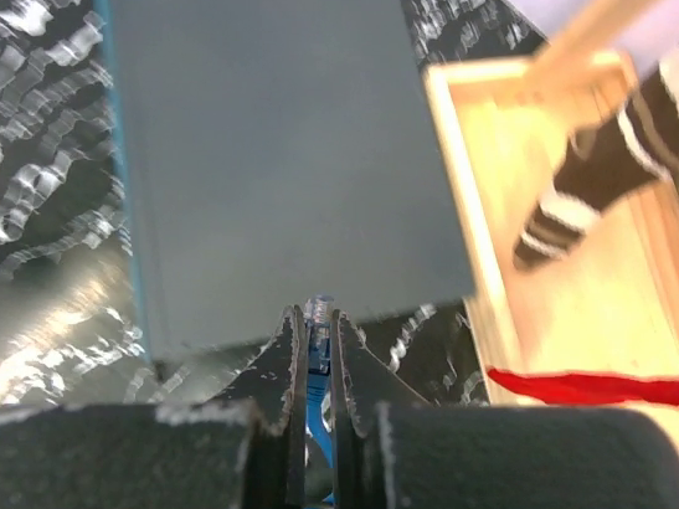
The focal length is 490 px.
Is the point at column 472, row 277 more distant from the camera than 300 millimeters? Return a boolean. True
Let me know the depth of the point at column 615, row 45. Measure in mm. 531 millimeters.
How far off is the point at column 209, row 108 from whoever took this picture? Measure in mm. 433 millimeters.
Determine whether the point at column 546, row 108 or the point at column 42, row 361 is closer to the camera. The point at column 42, row 361.
How much distance separates the camera from the point at column 112, row 277? Measure in mm. 427 millimeters.
I'd like the distance from the camera to the point at column 205, row 149. Measure in mm. 424 millimeters.
